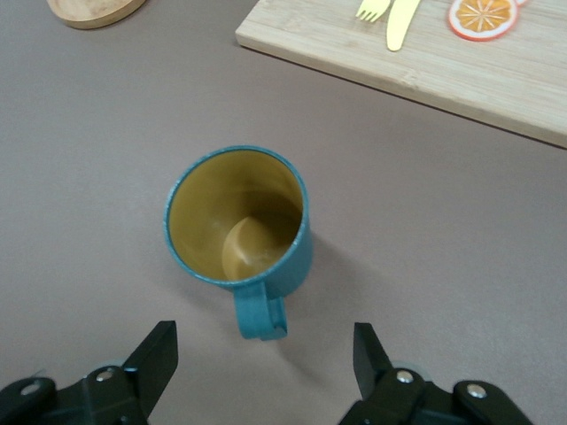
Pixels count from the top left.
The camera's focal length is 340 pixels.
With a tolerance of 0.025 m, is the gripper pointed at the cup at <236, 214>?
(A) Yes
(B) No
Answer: (B)
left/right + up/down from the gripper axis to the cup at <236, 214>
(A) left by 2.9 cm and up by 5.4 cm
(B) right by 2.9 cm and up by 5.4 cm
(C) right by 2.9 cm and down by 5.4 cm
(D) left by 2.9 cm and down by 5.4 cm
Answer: (A)
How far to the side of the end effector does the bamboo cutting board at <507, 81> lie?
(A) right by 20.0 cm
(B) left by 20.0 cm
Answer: (A)
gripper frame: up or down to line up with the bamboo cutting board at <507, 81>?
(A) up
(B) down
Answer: (A)
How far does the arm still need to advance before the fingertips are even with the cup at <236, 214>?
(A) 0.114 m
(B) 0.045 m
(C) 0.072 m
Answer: (A)
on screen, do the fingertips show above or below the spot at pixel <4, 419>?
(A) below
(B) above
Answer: (B)
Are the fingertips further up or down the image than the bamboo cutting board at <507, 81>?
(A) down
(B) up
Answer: (A)
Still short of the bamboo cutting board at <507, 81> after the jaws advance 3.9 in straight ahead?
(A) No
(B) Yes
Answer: (B)
